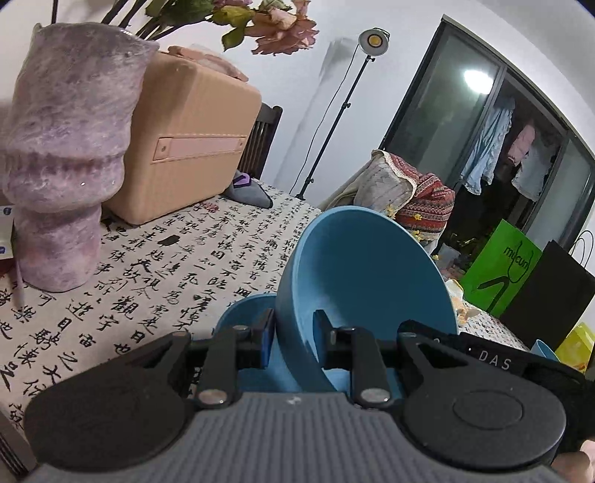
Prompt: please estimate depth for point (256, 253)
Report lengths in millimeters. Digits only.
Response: 450

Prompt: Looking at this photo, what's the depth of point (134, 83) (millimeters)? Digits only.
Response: 168

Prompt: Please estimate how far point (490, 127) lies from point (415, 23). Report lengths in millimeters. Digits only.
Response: 1399

